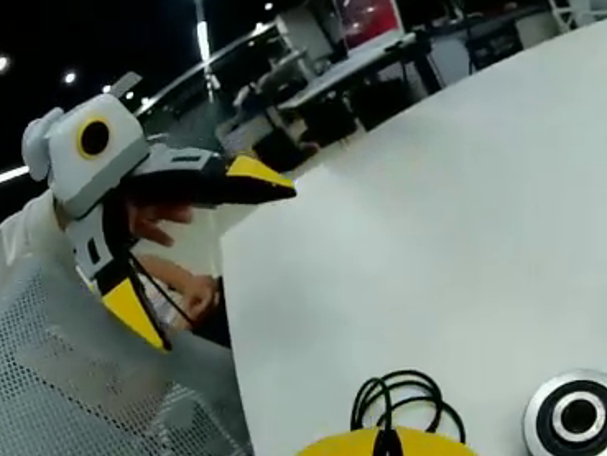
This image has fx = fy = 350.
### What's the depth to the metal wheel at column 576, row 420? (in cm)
Its depth is about 7 cm.

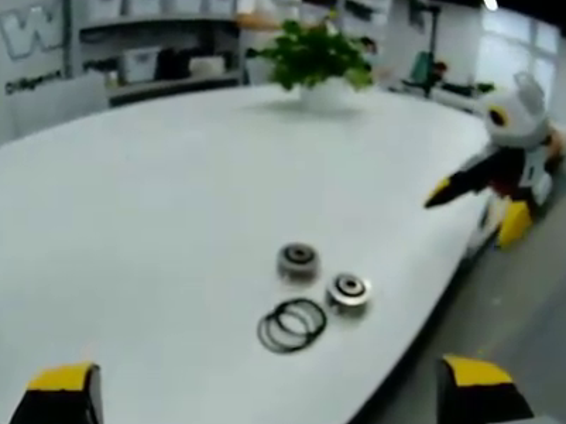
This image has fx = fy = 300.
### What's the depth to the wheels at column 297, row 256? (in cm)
Its depth is about 29 cm.

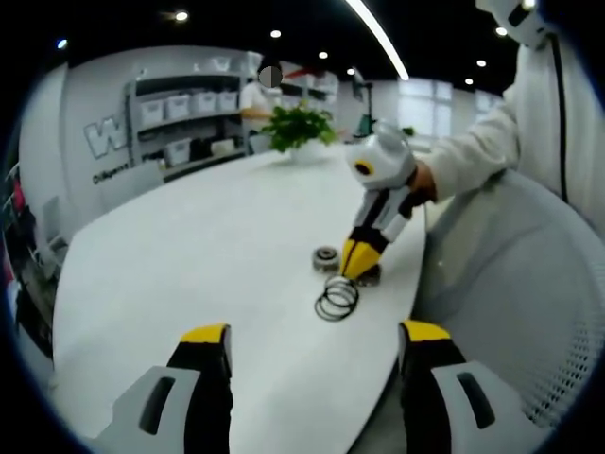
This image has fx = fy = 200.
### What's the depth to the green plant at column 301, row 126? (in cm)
Its depth is about 82 cm.

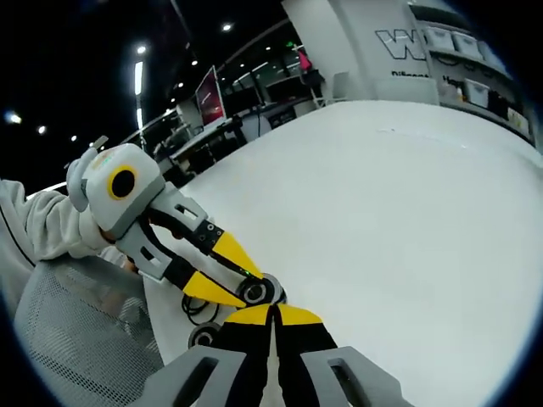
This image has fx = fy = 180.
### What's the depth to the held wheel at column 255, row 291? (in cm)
Its depth is about 13 cm.

